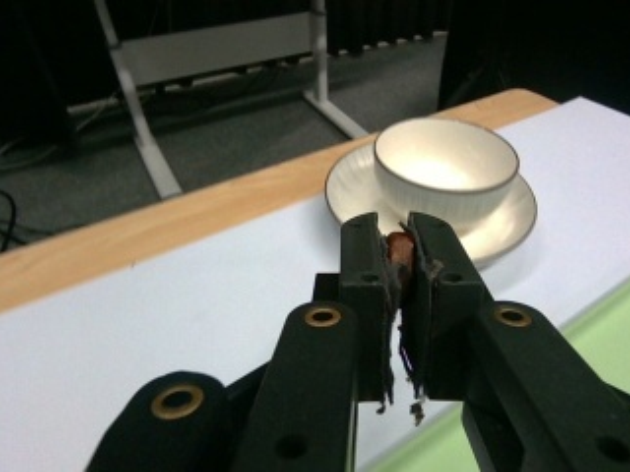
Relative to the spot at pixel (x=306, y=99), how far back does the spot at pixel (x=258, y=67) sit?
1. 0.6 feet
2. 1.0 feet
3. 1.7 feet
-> 2
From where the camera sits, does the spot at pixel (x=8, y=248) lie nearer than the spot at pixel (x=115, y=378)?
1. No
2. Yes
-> 1
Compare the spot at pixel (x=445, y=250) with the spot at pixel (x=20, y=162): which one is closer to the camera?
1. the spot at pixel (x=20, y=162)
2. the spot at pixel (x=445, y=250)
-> 2
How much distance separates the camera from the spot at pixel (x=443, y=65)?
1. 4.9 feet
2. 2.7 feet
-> 1
